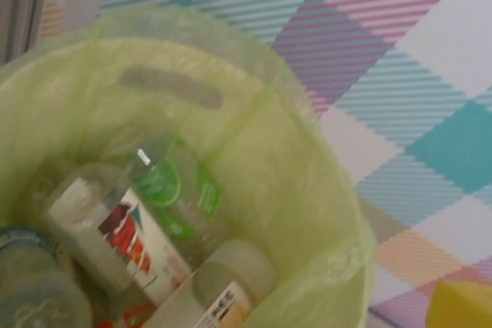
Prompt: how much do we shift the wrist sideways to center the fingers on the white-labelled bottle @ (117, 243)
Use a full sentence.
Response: The sideways correction needed to align the end effector with the white-labelled bottle @ (117, 243) is 6 centimetres to the left.

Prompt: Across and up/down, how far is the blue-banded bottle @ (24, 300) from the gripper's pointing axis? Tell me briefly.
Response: Go 10 centimetres to the left and 13 centimetres down.

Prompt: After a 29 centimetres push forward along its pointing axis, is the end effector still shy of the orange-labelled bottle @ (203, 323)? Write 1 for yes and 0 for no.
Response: 0

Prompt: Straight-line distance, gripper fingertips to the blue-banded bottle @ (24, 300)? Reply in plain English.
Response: Straight-line range from the fingertips to the blue-banded bottle @ (24, 300): 21 centimetres.

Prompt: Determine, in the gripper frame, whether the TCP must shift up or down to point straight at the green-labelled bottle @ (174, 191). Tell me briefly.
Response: Move down.

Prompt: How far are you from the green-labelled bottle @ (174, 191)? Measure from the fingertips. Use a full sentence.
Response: Right now, the green-labelled bottle @ (174, 191) is 28 centimetres from the gripper tips.

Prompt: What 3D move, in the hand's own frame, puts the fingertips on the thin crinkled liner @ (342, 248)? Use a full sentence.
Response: Go 10 centimetres to the right, 13 centimetres down and 17 centimetres forward.

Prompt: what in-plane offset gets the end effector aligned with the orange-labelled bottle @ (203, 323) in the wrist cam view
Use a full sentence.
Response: To aim the arm at the orange-labelled bottle @ (203, 323), jog it 0 centimetres to the right and 18 centimetres down.

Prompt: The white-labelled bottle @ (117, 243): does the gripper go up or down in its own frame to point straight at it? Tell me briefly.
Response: It's down in the gripper's frame.

